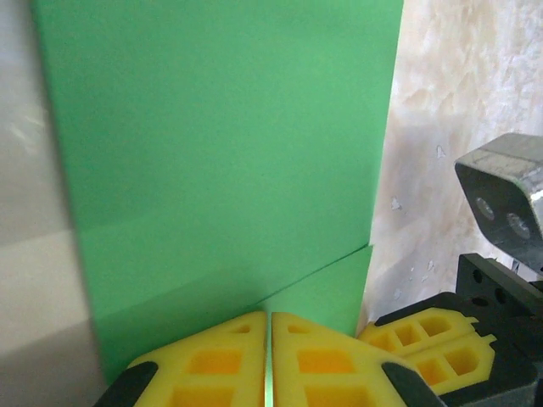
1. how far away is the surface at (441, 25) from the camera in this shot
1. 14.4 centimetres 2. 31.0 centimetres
1
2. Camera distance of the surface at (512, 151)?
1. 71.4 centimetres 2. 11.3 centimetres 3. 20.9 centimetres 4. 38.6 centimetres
2
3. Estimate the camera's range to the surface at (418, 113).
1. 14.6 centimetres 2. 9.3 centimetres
1
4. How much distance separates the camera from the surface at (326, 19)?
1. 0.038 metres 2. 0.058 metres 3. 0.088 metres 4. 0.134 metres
3
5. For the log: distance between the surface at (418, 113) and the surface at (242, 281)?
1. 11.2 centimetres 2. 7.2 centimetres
1
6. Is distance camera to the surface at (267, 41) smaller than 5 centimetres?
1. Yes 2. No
2
